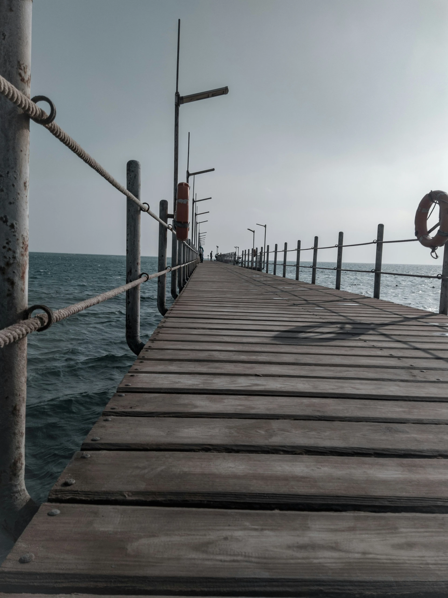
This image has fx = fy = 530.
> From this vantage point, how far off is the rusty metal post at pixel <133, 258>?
3510 mm.
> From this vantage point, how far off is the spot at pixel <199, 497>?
2226 mm.
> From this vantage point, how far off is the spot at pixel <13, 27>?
2206 mm.
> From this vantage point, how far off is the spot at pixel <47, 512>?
2180 mm.
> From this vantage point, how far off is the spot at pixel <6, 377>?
2258 mm.
